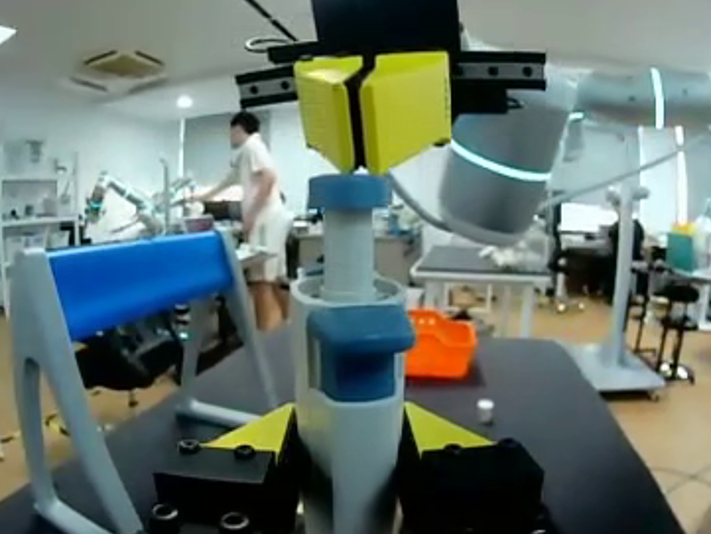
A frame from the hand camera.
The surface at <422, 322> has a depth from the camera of 0.8m.
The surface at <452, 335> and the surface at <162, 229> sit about 2.6m from each other.
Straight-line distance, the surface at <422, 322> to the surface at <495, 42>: 3.6m.
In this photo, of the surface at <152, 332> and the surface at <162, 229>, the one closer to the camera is the surface at <152, 332>.
